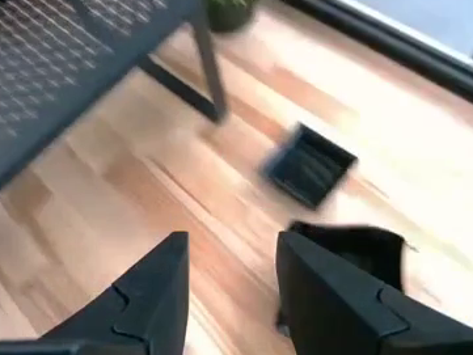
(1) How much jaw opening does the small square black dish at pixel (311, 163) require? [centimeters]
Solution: Close to 5.7 cm.
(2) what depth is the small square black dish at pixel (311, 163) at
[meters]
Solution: I'd say 0.376 m.
